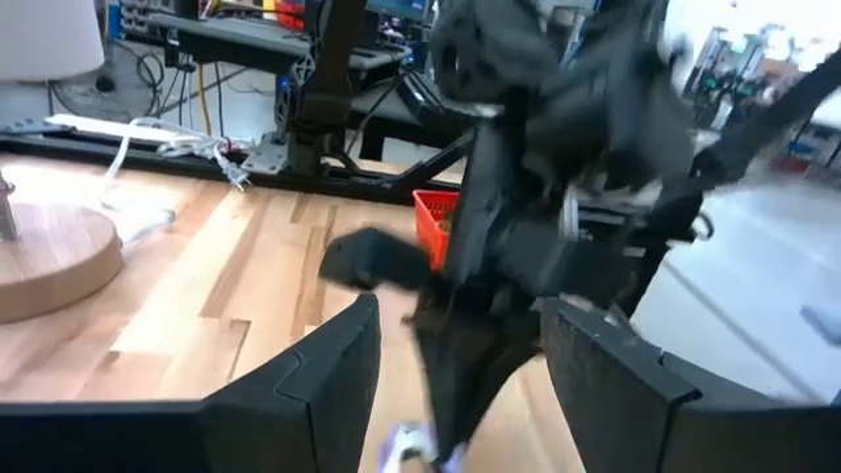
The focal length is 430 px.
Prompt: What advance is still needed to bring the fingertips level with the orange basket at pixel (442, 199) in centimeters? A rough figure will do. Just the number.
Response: 44

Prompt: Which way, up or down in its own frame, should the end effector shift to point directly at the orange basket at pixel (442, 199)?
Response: down

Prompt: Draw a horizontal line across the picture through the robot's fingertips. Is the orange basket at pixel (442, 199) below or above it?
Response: above

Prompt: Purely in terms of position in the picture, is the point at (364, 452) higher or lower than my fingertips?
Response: lower

